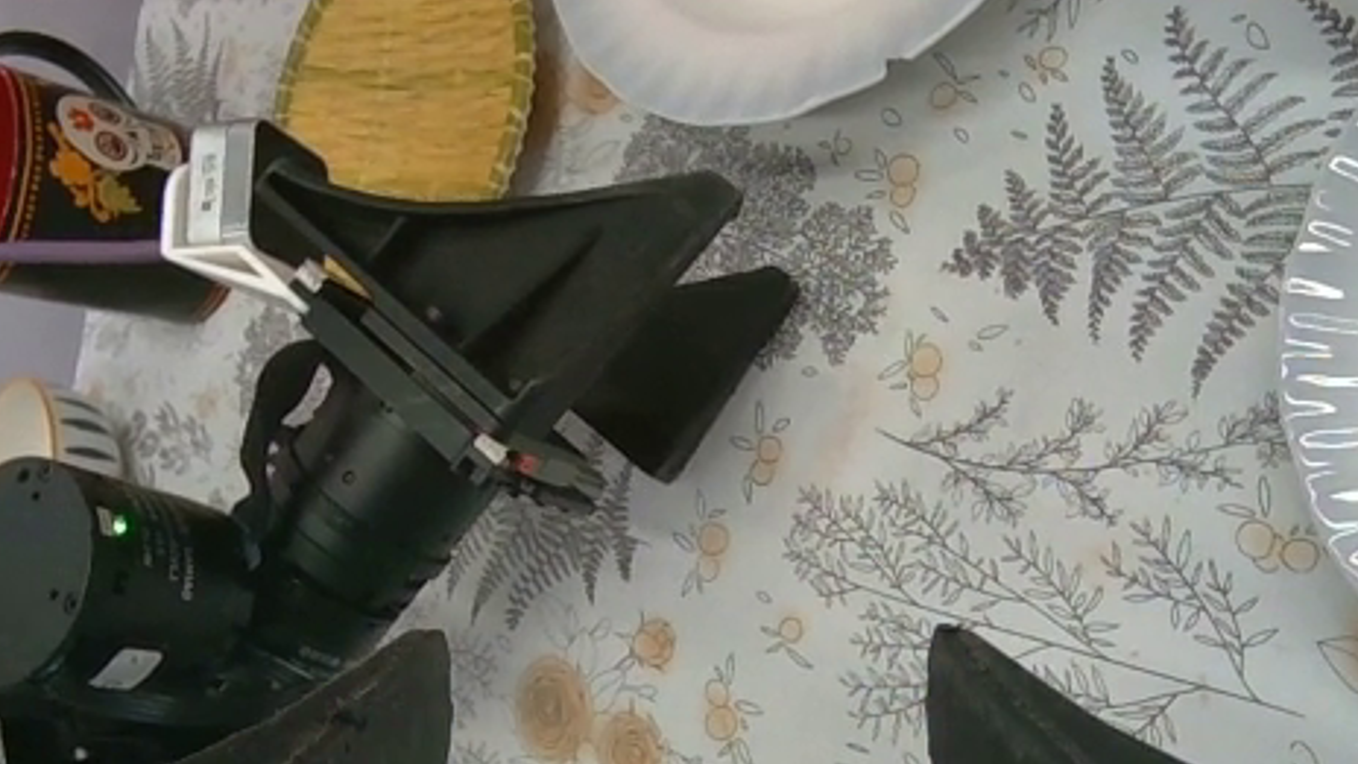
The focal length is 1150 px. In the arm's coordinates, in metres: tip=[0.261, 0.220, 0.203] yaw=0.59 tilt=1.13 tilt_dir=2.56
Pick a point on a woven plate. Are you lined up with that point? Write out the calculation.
Woven plate: pixel (408, 83)
Spot straight below the gripper: (1163, 647)
Gap right in the image ~ -0.300 m
Gap up in the image ~ 0.242 m
Image right, in the arm's axes = (cos(yaw), sin(yaw)) = (cos(0.59), sin(0.59)) = (0.831, 0.556)
Image up, in the arm's axes = (-sin(yaw), cos(yaw)) = (-0.556, 0.831)
Move = gap right * image right + gap up * image up = -0.300 * (0.831, 0.556) + 0.242 * (-0.556, 0.831) = (-0.384, 0.034) m
New position = tip + move = (0.261, 0.220) + (-0.384, 0.034) = (-0.123, 0.254) m
Distance to move = sqrt((-0.384)**2 + 0.034**2) = 0.386 m
Lined up (within 0.02 m)? 0.386 >= 0.02, so no
